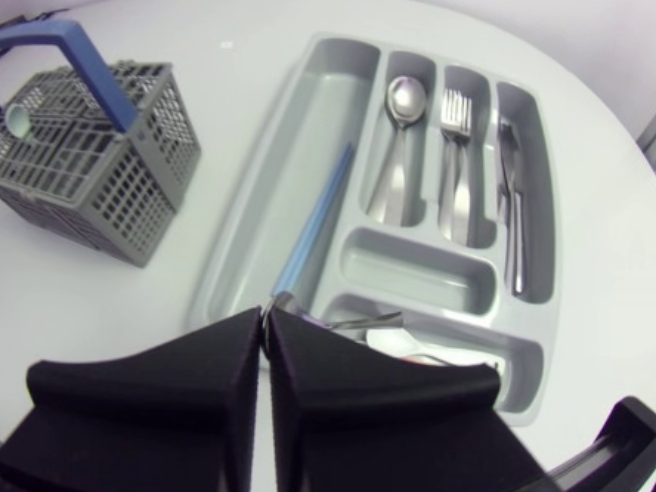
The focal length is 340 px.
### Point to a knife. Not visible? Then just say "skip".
(513, 200)

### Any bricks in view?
no

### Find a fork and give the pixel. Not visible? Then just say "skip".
(454, 117)

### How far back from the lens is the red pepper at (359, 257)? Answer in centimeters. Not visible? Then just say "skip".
skip

